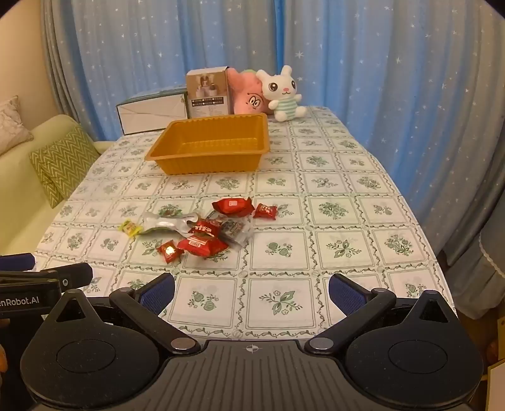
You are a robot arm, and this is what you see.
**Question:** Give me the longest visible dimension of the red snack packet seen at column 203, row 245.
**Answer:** 0.065 metres

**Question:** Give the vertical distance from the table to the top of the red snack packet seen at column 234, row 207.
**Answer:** 0.035 metres

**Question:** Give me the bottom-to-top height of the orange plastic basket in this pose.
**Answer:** 0.062 metres

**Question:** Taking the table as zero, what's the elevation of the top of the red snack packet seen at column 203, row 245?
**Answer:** 0.039 metres

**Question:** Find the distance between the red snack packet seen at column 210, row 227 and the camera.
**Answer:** 0.353 metres

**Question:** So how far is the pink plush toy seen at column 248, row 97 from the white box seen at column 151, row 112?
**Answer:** 0.339 metres

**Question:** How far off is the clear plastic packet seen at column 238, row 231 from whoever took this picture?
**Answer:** 0.360 metres

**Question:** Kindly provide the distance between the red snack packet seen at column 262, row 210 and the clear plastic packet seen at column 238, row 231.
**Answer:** 0.063 metres

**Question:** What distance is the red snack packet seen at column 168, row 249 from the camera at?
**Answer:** 0.342 metres

